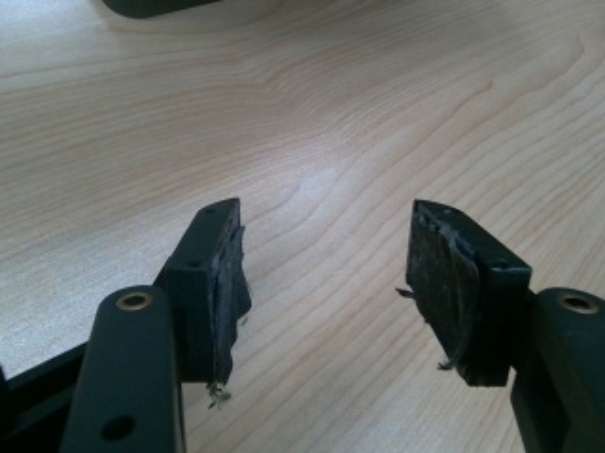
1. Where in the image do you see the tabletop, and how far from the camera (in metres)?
(74, 142), 0.13 metres
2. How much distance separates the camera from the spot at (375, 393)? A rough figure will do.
0.14 metres
